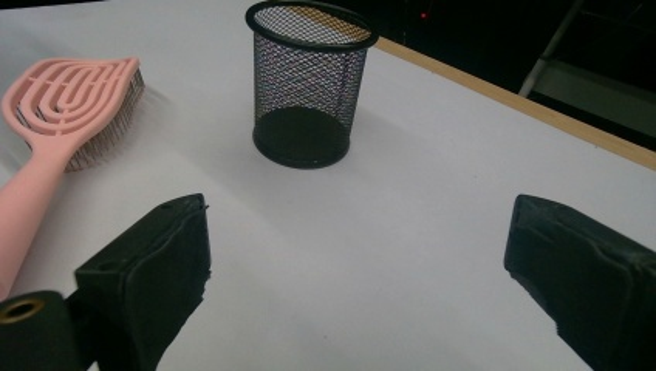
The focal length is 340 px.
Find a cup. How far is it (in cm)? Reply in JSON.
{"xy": [310, 85], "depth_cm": 21.8}
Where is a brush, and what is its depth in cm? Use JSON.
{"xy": [65, 116], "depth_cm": 22.4}
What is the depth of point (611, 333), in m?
0.062
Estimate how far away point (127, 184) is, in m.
0.228
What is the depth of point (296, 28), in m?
0.259
